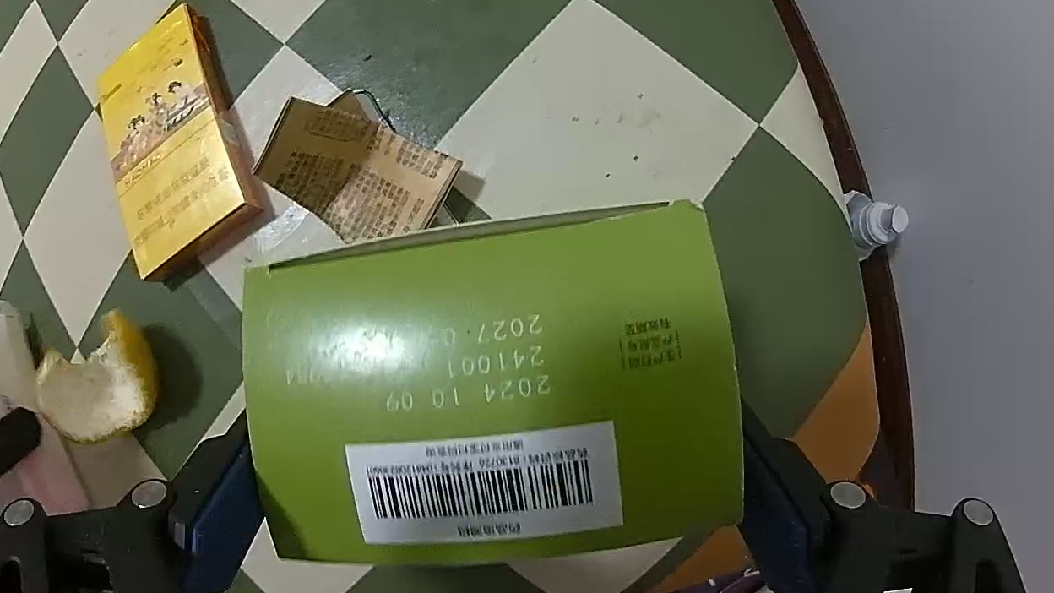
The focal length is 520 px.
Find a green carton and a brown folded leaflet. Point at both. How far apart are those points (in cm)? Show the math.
Green carton: at (493, 386), depth ≈ 8.0 cm
Brown folded leaflet: at (358, 166), depth ≈ 15.4 cm
Offset across the image ≈ 6.2 cm
Depth offset = 15.4 - 8.0 = 7.4 cm
Distance = √(offset across the image² + depth offset²) = √(6.2² + 7.4²) = 9.7 cm
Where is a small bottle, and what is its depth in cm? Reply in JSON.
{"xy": [877, 221], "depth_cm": 41.6}
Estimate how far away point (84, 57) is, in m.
0.190
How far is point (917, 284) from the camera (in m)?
0.418
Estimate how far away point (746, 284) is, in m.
0.146
